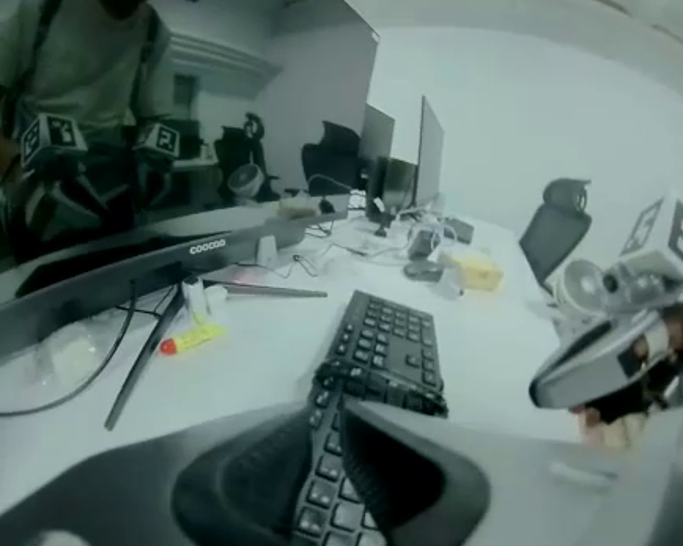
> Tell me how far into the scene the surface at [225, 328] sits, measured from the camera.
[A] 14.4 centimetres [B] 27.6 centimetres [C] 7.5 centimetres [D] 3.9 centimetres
B
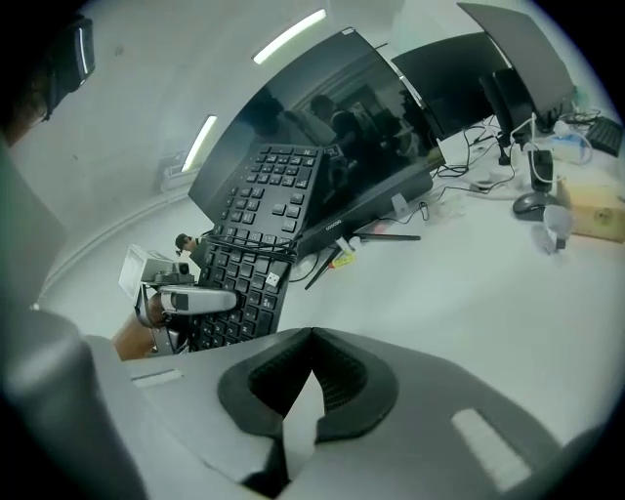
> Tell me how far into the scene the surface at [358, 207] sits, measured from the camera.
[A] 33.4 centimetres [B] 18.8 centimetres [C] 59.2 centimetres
A
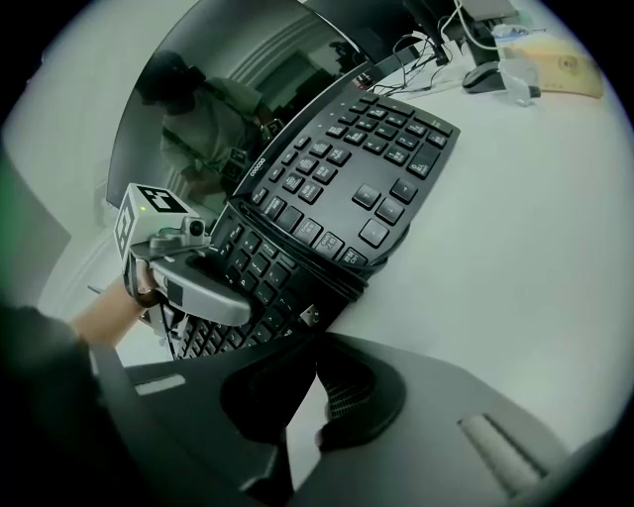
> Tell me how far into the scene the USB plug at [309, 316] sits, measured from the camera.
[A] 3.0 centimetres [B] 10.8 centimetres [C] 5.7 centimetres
B
